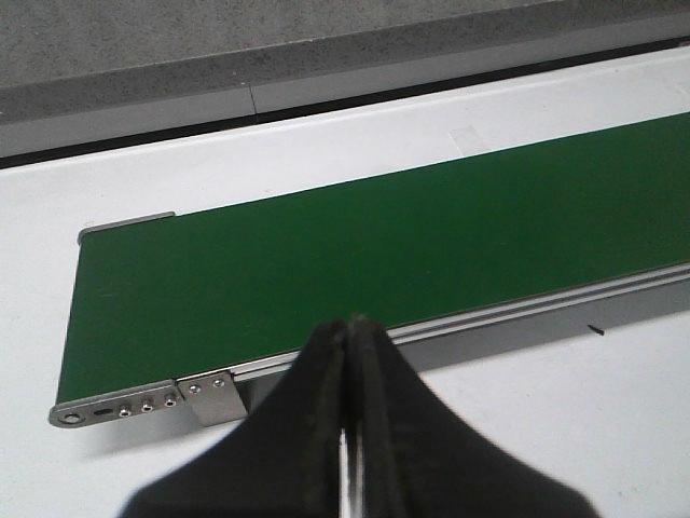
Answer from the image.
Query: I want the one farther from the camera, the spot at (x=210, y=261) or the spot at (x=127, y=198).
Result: The spot at (x=127, y=198).
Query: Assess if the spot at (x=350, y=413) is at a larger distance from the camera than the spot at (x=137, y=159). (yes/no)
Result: No.
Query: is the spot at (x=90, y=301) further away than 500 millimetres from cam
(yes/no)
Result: No.
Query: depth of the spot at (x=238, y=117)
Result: 623 millimetres.
